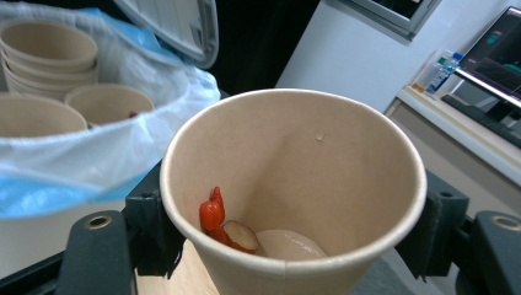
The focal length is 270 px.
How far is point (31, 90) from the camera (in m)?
0.237
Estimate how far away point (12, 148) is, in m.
0.155
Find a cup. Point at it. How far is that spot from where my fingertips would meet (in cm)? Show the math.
Where the fingertips would meet: pixel (280, 163), depth: about 11.2 cm
Cup: pixel (310, 161), depth: about 12.6 cm
Forward = object depth - fingertip depth = 12.6 - 11.2 = 1.4 cm
Right of the fingertips: about 1.5 cm
Down from the fingertips: about 0.0 cm
Straight-line distance = sqrt(forward^2 + right^2 + down^2) = sqrt(1.4^2 + 1.5^2 + 0.0^2) = 2.1 cm
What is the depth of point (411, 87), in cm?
126.6
